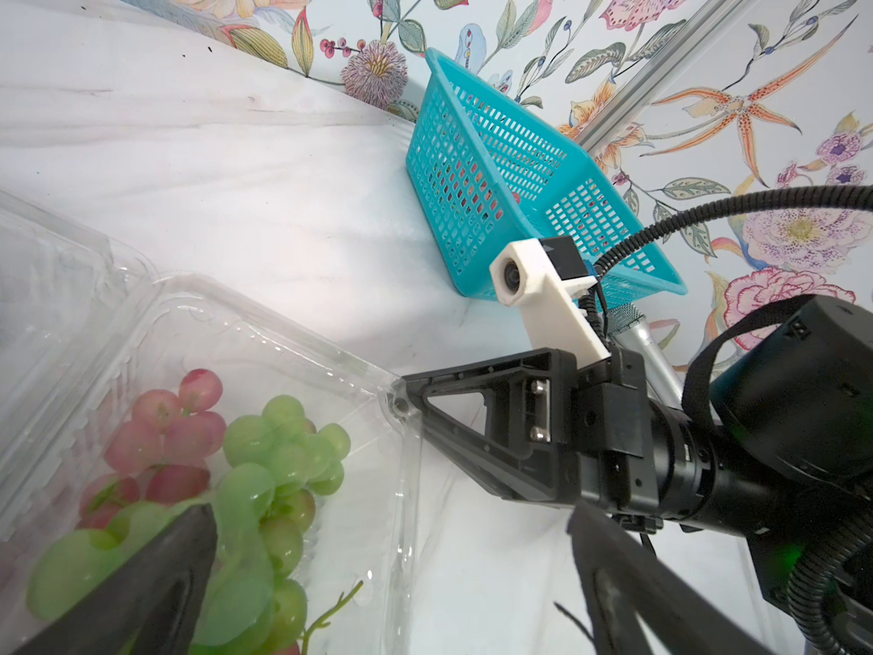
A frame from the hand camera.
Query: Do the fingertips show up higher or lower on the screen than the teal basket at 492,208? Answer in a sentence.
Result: In the image, the fingertips appear lower than the teal basket at 492,208.
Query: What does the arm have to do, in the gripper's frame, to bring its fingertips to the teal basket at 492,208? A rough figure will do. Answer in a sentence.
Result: The teal basket is 8 centimetres to the right, 3 centimetres up and 25 centimetres forward.
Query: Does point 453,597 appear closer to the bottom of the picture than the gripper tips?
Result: Yes.
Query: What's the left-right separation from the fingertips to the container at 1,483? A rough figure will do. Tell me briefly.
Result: Looks like 15 centimetres to the left.
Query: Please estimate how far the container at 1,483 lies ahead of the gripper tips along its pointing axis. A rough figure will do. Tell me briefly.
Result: 3 centimetres from the fingertips.
